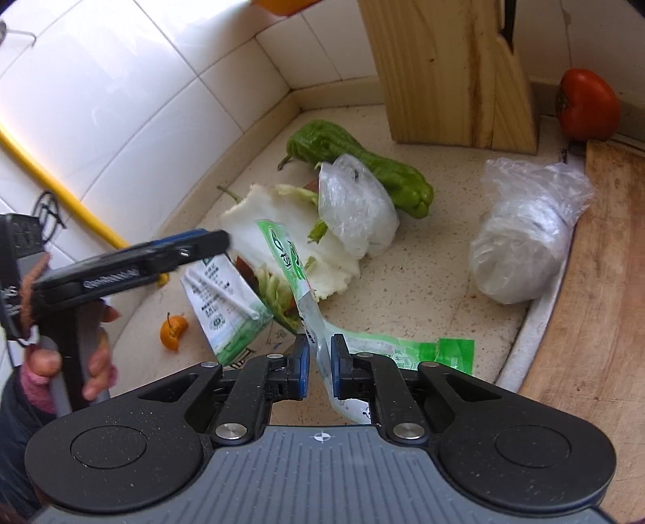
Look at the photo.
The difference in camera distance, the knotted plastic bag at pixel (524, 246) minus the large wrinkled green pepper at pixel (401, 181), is -75mm.
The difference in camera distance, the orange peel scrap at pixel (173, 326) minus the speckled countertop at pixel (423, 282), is 95mm.
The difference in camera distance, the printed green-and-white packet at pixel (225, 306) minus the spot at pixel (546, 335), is 107mm.
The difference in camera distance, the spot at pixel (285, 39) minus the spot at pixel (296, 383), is 271mm.
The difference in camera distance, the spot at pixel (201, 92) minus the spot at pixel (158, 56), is 70mm.
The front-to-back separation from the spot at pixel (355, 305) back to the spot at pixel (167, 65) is 95mm.
